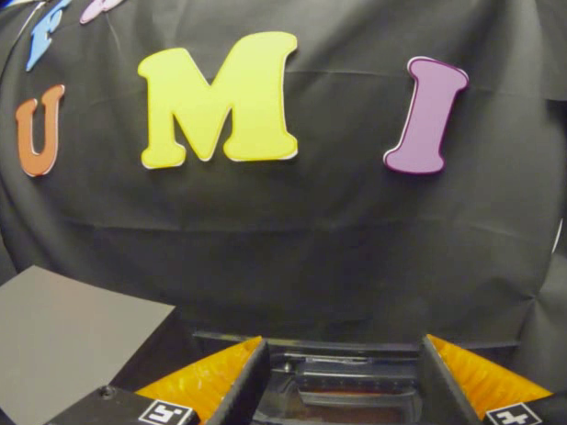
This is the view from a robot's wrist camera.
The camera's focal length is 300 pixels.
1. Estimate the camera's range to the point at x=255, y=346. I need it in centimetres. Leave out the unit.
13.5
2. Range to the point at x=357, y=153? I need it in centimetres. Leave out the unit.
57.7
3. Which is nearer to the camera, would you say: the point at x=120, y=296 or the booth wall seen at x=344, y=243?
point at x=120, y=296
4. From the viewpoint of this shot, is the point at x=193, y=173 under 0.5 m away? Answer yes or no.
No
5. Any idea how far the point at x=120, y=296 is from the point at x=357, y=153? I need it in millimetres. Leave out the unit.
516
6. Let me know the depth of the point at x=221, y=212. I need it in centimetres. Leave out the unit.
65.2
